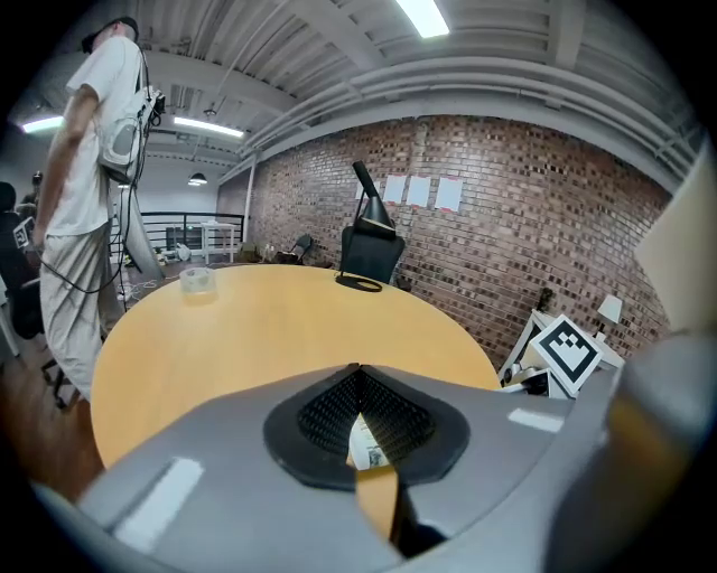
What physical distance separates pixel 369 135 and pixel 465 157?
120.2cm

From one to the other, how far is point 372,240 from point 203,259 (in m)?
3.783

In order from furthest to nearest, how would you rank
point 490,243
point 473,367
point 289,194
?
point 289,194
point 490,243
point 473,367

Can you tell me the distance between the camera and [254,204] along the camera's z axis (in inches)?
142.45

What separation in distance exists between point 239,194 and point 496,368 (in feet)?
21.135

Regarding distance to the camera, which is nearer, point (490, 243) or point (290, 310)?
point (290, 310)

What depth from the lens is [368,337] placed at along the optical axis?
39.2 cm

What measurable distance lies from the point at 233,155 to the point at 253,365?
609.6cm

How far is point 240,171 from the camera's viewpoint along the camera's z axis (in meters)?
3.775

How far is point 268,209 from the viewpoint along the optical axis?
10.542 ft

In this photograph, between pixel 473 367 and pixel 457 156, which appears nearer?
pixel 473 367

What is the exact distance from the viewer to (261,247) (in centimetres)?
355.7

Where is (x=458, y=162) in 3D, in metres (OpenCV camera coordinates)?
(0.930, -1.121, 1.230)

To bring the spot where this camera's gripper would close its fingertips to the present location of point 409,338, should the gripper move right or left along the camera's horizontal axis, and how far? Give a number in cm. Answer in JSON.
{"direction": "right", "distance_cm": 12.5}

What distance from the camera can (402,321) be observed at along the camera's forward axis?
506mm

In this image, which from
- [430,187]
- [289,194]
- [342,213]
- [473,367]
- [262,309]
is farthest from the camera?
[289,194]

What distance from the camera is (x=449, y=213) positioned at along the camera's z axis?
136.8 cm

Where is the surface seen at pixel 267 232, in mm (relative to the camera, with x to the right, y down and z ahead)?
(-1972, -1119, 3333)

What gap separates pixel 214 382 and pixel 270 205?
383.1 cm

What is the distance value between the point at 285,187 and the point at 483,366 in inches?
141.68

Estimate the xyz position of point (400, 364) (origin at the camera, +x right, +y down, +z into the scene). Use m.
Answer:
(0.086, 0.164, 0.318)

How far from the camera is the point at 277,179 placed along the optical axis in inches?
115.27

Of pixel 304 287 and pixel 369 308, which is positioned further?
pixel 304 287

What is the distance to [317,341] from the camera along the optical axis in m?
0.342

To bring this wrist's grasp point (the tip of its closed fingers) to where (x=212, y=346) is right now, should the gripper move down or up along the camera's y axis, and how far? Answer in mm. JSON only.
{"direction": "down", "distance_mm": 63}

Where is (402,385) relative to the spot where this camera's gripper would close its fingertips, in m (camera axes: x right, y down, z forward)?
(0.016, 0.000, -0.030)

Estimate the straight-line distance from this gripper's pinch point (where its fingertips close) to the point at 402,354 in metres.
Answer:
0.279
